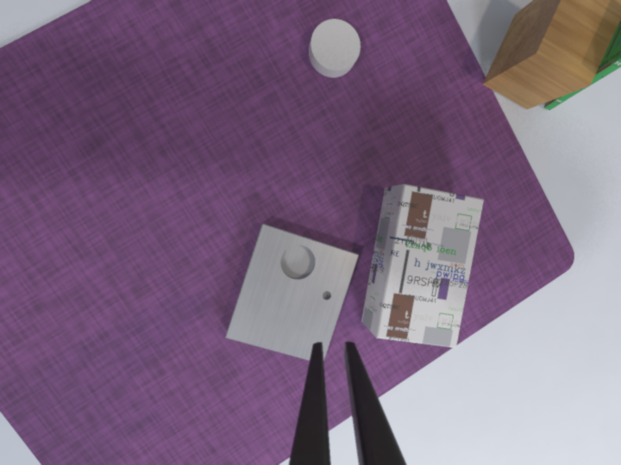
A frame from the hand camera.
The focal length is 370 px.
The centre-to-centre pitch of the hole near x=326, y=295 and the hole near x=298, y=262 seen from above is 0.029 metres.
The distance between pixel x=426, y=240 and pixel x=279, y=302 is 0.100 metres.
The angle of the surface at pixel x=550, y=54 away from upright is 89°.
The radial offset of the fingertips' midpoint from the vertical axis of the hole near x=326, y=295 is 0.016 metres.
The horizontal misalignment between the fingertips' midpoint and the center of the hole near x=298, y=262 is 0.020 metres.
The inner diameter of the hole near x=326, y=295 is 0.006 metres.
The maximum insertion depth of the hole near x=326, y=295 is 0.005 metres.
